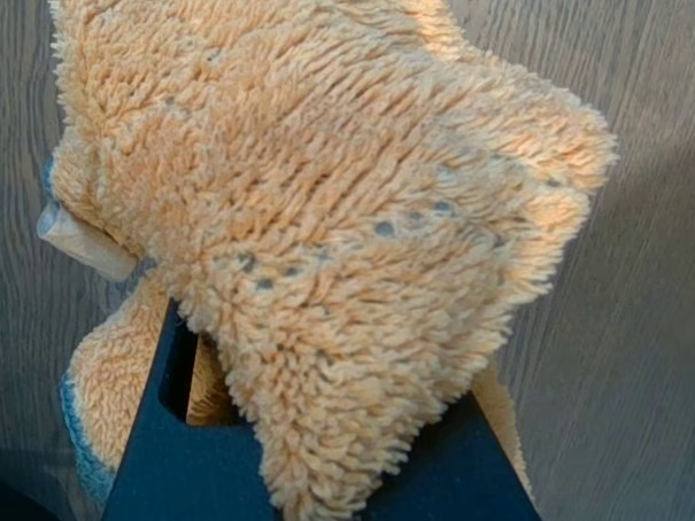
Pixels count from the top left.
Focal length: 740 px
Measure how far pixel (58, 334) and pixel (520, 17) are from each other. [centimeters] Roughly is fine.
33 cm
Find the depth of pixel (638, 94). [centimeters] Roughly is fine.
42 cm
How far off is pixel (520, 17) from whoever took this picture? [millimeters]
396 mm
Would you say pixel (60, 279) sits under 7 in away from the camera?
no
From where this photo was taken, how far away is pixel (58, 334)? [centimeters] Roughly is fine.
46 cm
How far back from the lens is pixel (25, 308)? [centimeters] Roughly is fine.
45 cm
